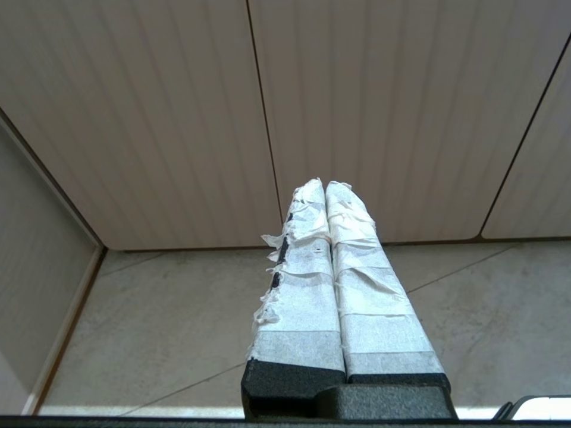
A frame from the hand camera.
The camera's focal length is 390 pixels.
- point column 389, row 135 compared to point column 156, row 220, nearer: Point column 389, row 135
- depth at point column 514, row 104: 0.576 meters
- which farther the cabinet doors seen at column 386, row 119 or point column 159, row 305: Point column 159, row 305
- point column 100, row 372-point column 201, row 85 closer to camera: Point column 201, row 85
- point column 525, row 44 distance from lens: 0.503 meters
- point column 201, row 85 to the cabinet doors seen at column 386, row 119 straight line: 0.286 meters
